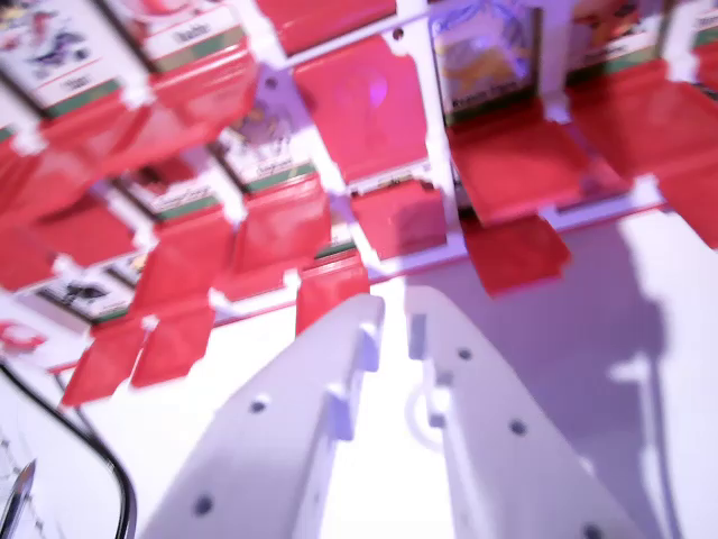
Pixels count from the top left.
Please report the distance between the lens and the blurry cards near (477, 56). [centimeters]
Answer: 9.6 centimeters
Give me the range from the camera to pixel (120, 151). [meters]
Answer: 0.070 meters
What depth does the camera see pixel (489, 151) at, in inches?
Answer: 4.0 inches
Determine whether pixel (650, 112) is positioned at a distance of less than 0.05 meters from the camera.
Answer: no
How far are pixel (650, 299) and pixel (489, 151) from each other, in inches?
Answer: 4.1 inches
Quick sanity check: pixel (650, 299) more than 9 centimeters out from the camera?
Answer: yes
